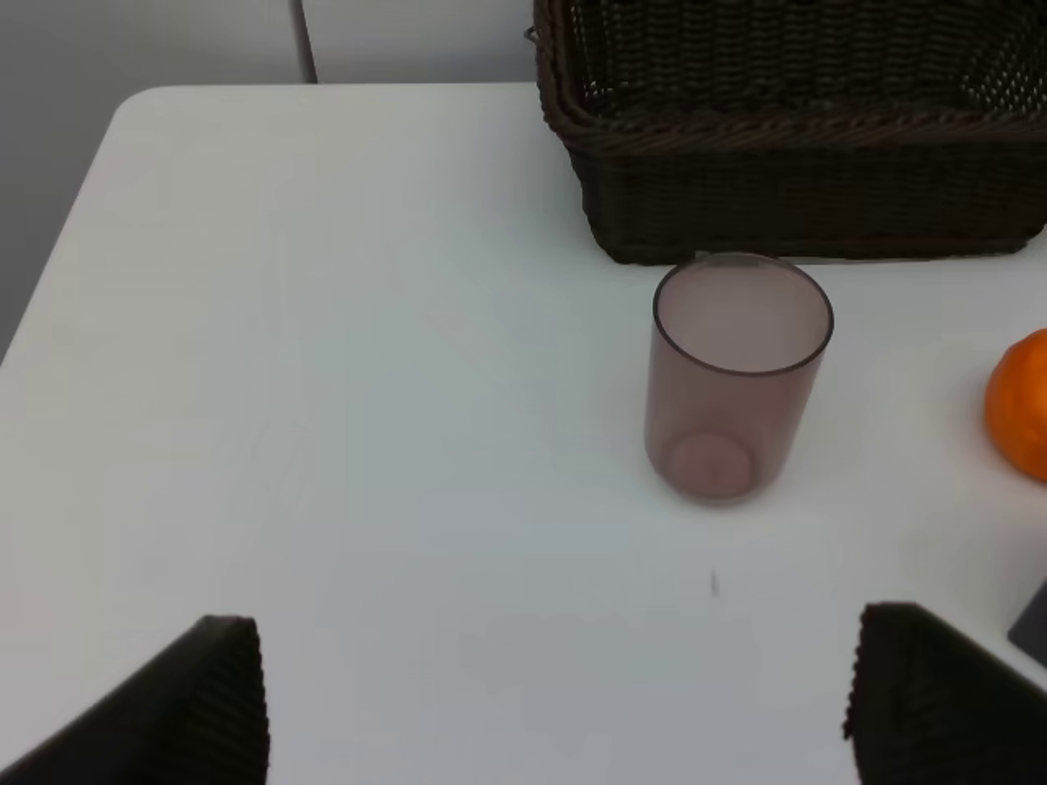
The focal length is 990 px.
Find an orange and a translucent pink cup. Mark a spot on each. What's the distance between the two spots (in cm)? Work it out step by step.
Orange: at (1016, 393), depth ~ 43.4 cm
Translucent pink cup: at (743, 319), depth ~ 40.6 cm
Difference in the image plane ~ 12.7 cm
Depth difference = 43.4 - 40.6 = 2.8 cm
Total distance = sqrt(difference in the image plane**2 + depth difference**2) = sqrt(12.7**2 + 2.8**2) = 13.0 cm
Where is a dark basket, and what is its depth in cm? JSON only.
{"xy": [859, 130], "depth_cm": 45.2}
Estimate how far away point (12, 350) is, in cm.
49.8
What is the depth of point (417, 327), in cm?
50.8
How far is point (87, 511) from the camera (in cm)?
43.7
